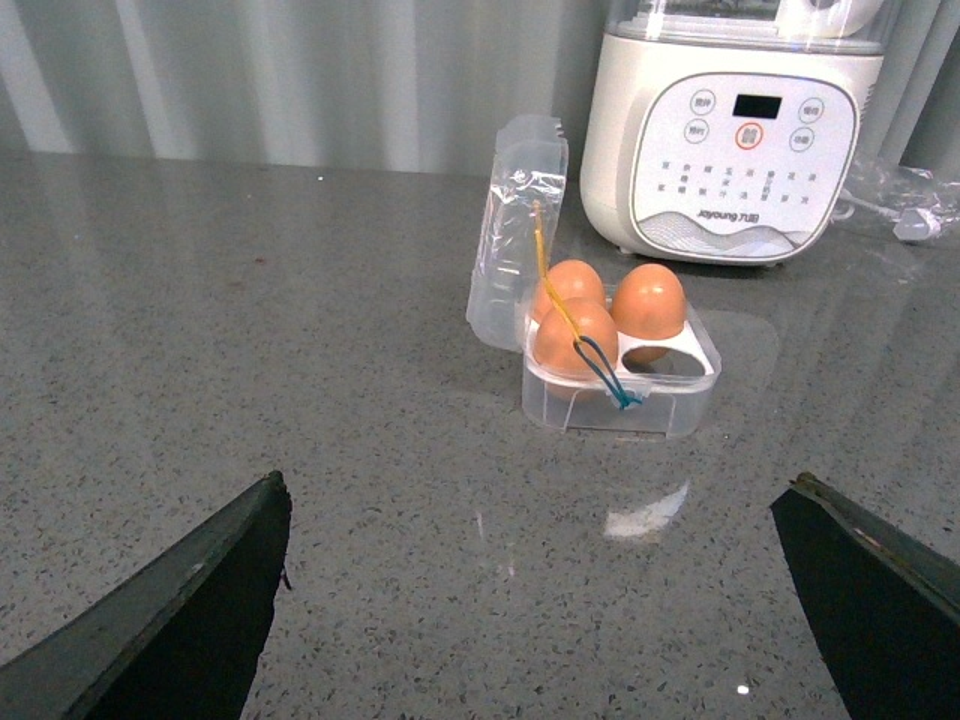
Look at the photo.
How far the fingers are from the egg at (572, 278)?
about 245mm
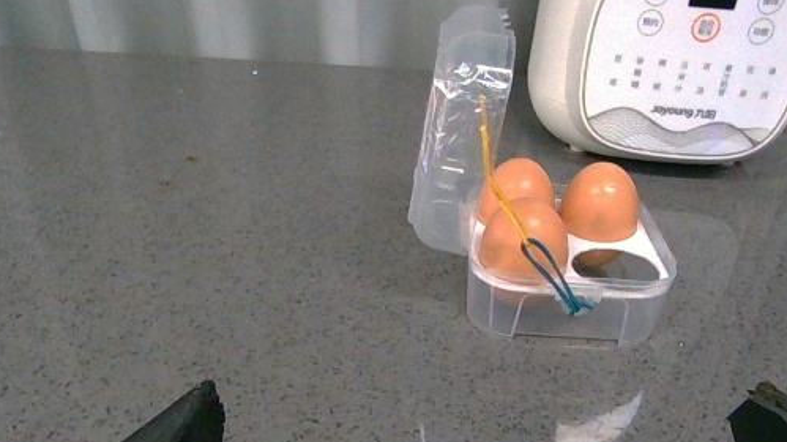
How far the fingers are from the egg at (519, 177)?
about 245mm
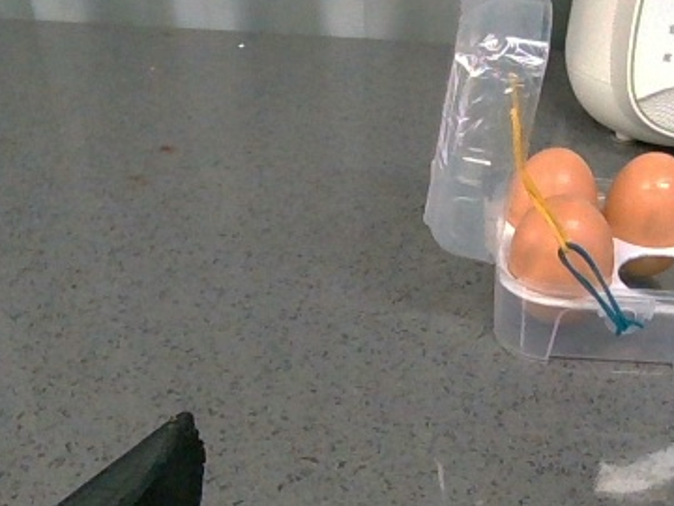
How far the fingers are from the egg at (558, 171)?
about 245mm
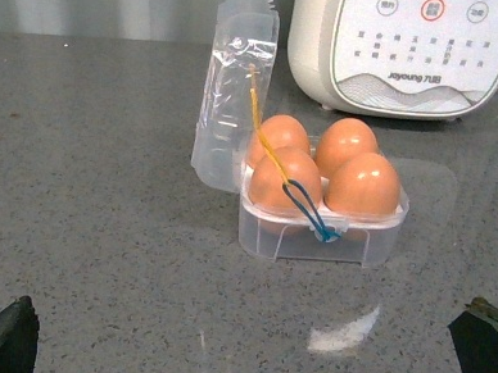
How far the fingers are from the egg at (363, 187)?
about 209mm
